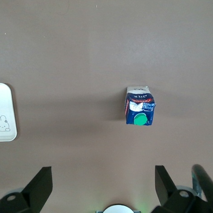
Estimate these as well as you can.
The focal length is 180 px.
The displacement from the fingertips to the carton at x=140, y=111 in the end-effector frame is 7.7 cm right, 1.1 cm up and 27.7 cm forward.
